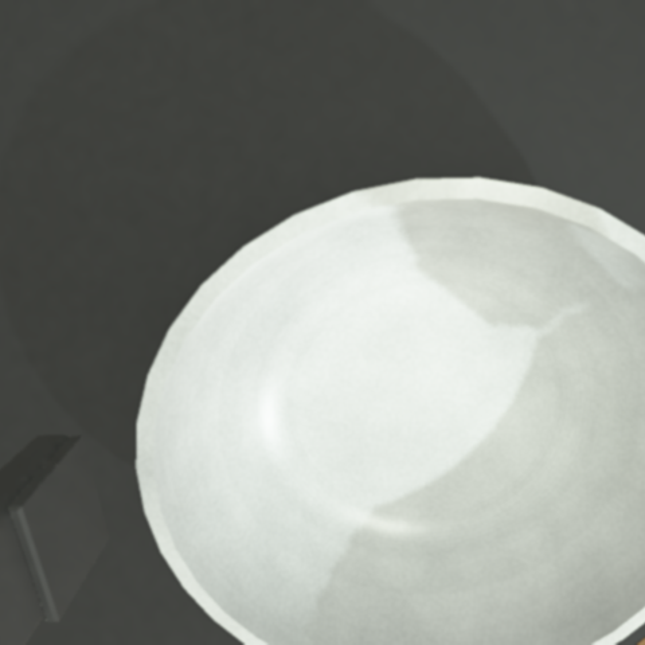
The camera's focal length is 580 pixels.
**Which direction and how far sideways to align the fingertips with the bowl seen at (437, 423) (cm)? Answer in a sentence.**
Compared with the fingertips, the bowl seen at (437, 423) sits off to the side by 1.1 cm to the right.

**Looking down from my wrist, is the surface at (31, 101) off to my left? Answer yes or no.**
yes

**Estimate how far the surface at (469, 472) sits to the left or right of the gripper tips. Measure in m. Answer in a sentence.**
To be in line with the surface at (469, 472), the fingertips should slide 0.019 m to the right.

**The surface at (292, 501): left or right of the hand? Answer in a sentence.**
From the hand's current position, the surface at (292, 501) is to the left.

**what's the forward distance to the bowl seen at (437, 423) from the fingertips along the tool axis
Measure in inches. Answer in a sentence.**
Only counting the approach direction, the bowl seen at (437, 423) is forward of the fingertip plane by 1.2 in.

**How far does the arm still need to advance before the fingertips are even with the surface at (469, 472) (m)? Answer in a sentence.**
The fingertips would draw level with the surface at (469, 472) after a forward move of 0.031 m.

